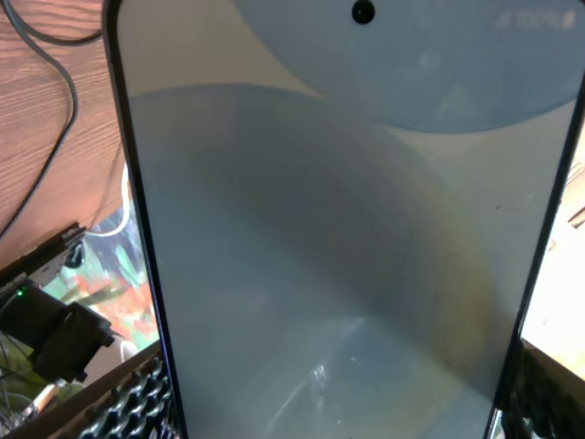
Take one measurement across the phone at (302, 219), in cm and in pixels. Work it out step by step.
Actual span ≈ 7.3 cm
Edges: (141, 219), (552, 219)
Span in pixels = 552 - 141 = 411 px
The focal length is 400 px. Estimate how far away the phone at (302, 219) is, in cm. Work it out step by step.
Distance from the camera = focal length * actual span / span in pixels = 400 * 7.3 / 411 = 7.1 cm
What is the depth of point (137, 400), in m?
0.072
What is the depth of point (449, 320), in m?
0.078
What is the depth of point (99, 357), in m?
0.464
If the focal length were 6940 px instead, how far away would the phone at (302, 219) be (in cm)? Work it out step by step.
Distance from the camera = focal length * actual span / span in pixels = 6940 * 7.3 / 411 = 123.3 cm
